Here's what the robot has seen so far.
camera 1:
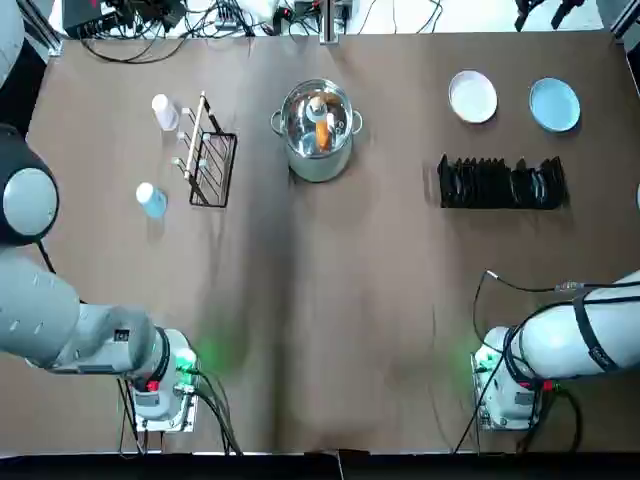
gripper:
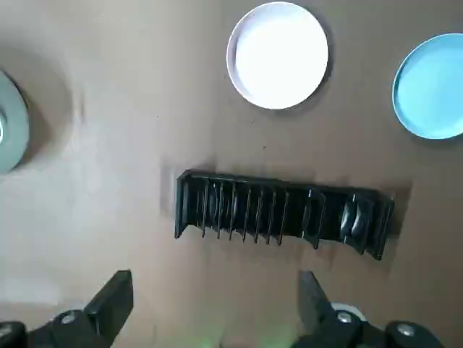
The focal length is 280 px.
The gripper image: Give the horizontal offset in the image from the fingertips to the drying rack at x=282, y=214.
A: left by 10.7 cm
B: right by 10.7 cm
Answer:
B: right by 10.7 cm
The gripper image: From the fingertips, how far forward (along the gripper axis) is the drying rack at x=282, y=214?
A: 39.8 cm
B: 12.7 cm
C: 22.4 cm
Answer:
A: 39.8 cm
